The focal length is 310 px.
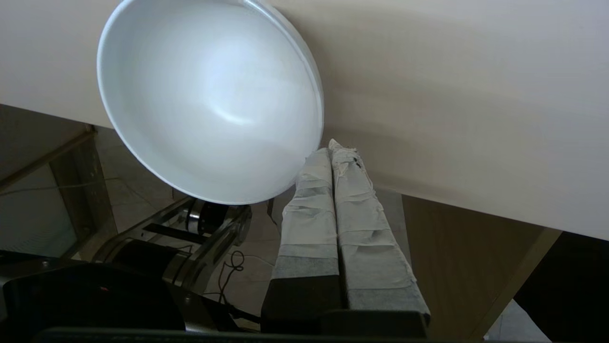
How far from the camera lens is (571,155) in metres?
0.198

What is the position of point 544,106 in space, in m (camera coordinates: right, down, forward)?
(0.144, -0.041, 0.184)

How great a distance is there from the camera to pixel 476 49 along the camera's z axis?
172 mm

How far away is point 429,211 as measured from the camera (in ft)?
2.020

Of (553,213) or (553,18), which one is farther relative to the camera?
(553,213)

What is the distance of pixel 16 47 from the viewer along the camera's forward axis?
8.38 inches

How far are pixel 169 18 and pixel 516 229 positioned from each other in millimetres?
357

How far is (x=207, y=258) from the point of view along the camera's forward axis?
0.580m

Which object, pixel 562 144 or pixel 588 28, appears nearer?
pixel 588 28

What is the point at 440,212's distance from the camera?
1.815 ft

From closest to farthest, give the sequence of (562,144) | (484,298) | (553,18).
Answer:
(553,18) < (562,144) < (484,298)

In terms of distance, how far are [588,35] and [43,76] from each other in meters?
0.347

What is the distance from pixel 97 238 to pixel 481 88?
2.153 m

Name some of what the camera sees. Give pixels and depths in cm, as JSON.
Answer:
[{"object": "bowl", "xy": [209, 95], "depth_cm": 18.8}]

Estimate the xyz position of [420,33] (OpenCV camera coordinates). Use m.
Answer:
(0.065, -0.079, 0.172)

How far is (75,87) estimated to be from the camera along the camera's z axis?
224 millimetres

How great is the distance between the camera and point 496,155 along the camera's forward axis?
0.206m

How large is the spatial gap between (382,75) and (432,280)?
1.547ft
